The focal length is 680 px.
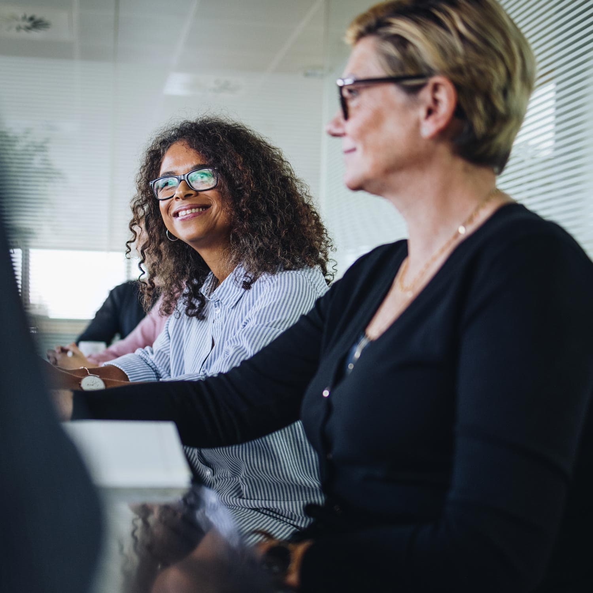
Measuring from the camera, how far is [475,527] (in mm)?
626

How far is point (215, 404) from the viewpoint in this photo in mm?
1129

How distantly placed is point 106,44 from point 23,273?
5.83 meters

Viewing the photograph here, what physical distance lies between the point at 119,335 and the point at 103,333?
206 mm

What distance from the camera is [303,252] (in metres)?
1.81

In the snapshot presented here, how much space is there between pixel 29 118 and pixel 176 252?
4398 millimetres

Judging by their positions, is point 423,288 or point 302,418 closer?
point 423,288

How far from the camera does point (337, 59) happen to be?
5301 millimetres

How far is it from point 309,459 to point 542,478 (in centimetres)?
80

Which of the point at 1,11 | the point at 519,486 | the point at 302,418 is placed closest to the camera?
the point at 519,486

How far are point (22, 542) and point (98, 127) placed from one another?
19.7 feet

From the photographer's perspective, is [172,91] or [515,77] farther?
[172,91]

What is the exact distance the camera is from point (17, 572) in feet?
1.08

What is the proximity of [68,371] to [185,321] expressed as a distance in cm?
42

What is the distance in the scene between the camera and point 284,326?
4.89ft

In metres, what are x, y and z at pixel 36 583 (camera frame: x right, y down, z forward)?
(-0.13, 0.14, 0.33)

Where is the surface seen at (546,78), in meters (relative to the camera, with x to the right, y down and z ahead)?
(1.09, -0.95, 2.95)

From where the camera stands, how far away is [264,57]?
18.9ft

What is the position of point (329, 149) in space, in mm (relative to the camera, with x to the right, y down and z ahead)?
(278, -1255, 5758)

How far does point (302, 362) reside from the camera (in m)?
1.09

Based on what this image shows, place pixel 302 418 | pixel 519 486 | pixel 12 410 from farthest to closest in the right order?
pixel 302 418 → pixel 519 486 → pixel 12 410

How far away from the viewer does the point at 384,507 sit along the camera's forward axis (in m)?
0.78

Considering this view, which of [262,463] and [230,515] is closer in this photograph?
[230,515]
